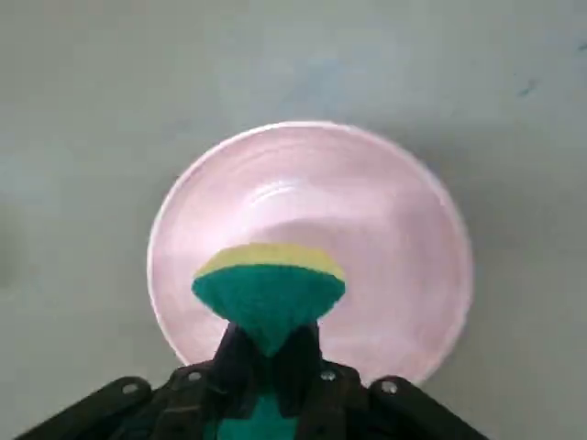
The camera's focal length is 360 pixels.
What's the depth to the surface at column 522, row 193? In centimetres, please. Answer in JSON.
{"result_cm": 21.5}
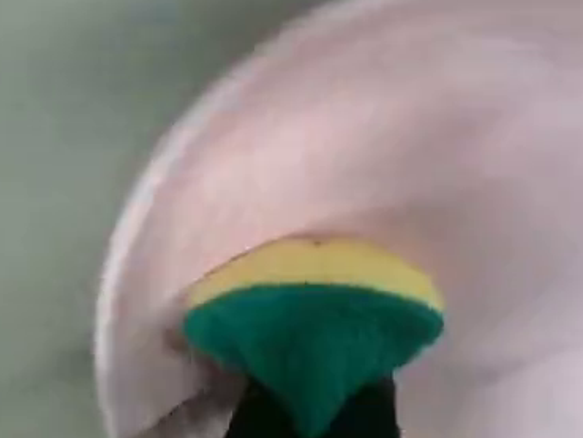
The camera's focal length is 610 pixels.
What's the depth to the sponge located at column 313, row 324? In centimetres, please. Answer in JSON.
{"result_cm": 13.4}
